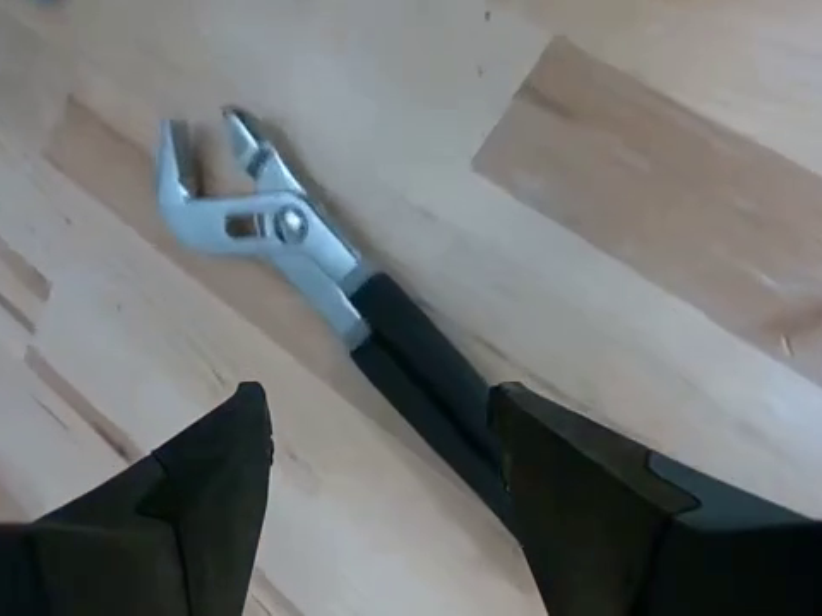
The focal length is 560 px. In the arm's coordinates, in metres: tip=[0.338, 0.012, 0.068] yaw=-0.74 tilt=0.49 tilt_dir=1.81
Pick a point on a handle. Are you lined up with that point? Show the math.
Handle: pixel (420, 373)
Going straight down, the gripper lands at: (453, 351)
Gap right in the image ≈ -0.010 m
Gap up in the image ≈ -0.007 m
Image right, in the arm's axes = (cos(yaw), sin(yaw)) = (cos(-0.74), sin(-0.74)) = (0.738, -0.674)
Image up, in the arm's axes = (-sin(yaw), cos(yaw)) = (0.674, 0.738)
Move = gap right × image right + gap up × image up = -0.010 × (0.738, -0.674) + (-0.007) × (0.674, 0.738) = (-0.012, 0.002) m
Goal = tip + move = (0.338, 0.012) + (-0.012, 0.002) = (0.326, 0.014) m
Length of the move = √((-0.012)² + 0.002²) = 0.012 m
Lined up (within 0.02 m)? 0.012 < 0.02, so yes
